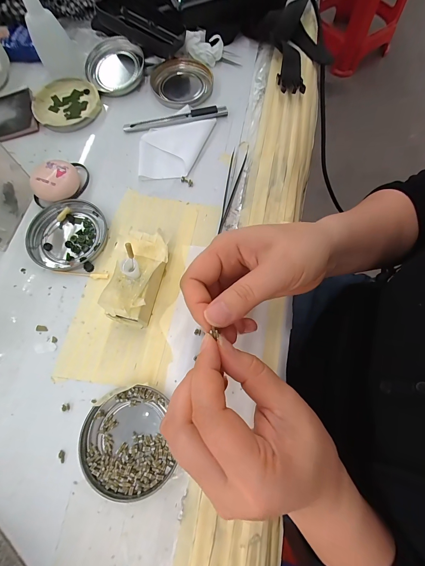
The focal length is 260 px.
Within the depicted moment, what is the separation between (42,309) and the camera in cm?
25.5

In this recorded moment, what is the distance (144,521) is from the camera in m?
0.201

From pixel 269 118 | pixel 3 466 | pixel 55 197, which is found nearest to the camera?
pixel 3 466

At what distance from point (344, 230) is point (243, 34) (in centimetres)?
35.1

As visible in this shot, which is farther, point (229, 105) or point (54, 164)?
point (229, 105)

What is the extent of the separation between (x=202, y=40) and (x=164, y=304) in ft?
1.162

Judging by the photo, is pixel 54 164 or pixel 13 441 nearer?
pixel 13 441

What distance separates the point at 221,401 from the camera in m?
0.131

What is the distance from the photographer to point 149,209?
288 millimetres

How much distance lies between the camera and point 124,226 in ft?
0.925

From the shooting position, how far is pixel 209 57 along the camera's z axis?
0.347 m

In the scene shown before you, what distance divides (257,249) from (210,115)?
9.04 inches

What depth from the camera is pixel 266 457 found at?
12.5 cm

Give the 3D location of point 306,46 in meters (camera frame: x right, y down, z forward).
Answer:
(0.126, -0.320, 0.355)

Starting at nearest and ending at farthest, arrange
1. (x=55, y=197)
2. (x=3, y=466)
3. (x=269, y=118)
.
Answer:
1. (x=3, y=466)
2. (x=55, y=197)
3. (x=269, y=118)

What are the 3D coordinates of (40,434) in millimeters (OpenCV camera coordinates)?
(-144, 126, 222)

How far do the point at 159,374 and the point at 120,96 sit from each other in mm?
347

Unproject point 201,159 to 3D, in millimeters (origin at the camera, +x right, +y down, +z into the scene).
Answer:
(-13, -142, 303)

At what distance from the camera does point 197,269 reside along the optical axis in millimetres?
179

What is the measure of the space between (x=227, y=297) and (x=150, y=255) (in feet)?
0.335

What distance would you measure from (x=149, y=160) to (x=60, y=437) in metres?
0.287

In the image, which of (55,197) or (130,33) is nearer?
(55,197)

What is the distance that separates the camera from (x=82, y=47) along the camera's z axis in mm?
365
